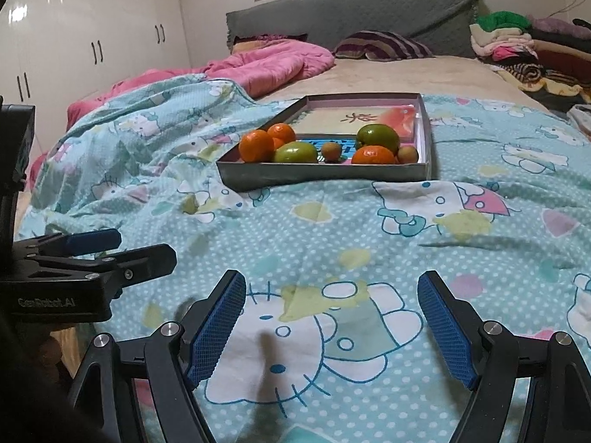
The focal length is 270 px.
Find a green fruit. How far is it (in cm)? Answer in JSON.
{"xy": [297, 152], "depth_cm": 26.3}
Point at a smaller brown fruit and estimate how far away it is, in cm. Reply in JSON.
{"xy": [407, 154], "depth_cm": 26.9}
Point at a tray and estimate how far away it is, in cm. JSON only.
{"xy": [333, 114], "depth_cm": 43.5}
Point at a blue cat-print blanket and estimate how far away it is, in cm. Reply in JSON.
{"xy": [330, 372], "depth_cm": 11.5}
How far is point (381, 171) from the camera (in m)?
0.23
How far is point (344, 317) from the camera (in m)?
0.14
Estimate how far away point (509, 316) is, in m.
0.12
